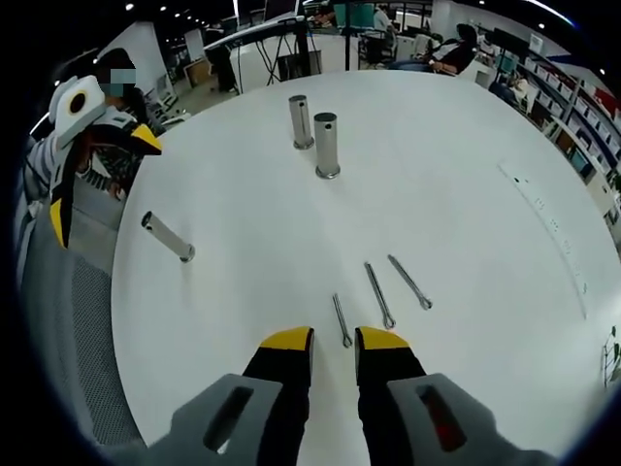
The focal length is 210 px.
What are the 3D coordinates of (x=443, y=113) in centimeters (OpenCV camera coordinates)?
(22.7, -23.6, 28.6)

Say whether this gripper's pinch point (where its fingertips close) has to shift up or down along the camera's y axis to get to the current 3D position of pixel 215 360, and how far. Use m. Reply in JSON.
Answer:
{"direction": "down", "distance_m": 0.031}

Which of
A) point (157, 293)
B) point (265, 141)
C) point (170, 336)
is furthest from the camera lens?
point (265, 141)

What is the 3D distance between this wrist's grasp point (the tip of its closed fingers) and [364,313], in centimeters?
2.8

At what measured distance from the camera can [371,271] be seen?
5.86 inches

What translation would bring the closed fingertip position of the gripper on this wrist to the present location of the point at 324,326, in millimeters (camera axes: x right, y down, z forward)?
(-3, -1, 7)

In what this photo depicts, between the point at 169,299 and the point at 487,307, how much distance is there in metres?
0.28

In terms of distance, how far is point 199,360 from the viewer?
0.12 metres

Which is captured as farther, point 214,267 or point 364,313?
point 214,267

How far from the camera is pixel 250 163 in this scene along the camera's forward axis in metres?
0.22

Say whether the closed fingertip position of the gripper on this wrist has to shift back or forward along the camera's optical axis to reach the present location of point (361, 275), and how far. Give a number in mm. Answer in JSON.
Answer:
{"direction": "forward", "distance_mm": 24}

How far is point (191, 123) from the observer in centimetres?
32.7

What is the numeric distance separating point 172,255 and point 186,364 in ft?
0.35

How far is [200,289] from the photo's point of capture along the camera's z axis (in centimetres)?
14.9

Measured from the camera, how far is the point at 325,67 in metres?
1.45

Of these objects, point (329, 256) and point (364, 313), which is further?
point (329, 256)

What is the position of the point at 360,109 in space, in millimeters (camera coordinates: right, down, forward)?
(60, -207, 281)

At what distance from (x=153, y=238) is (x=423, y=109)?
0.46 metres

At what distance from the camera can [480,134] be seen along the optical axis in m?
0.26

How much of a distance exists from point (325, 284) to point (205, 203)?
0.520 feet

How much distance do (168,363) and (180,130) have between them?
1.424 ft

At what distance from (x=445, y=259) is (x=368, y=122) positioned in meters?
0.21

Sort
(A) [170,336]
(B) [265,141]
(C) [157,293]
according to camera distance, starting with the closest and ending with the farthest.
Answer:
1. (A) [170,336]
2. (C) [157,293]
3. (B) [265,141]

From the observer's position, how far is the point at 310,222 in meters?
0.17

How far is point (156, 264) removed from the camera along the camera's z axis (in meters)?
0.16

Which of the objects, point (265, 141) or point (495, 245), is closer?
point (495, 245)

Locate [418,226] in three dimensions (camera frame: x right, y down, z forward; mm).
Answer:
(83, -10, 167)
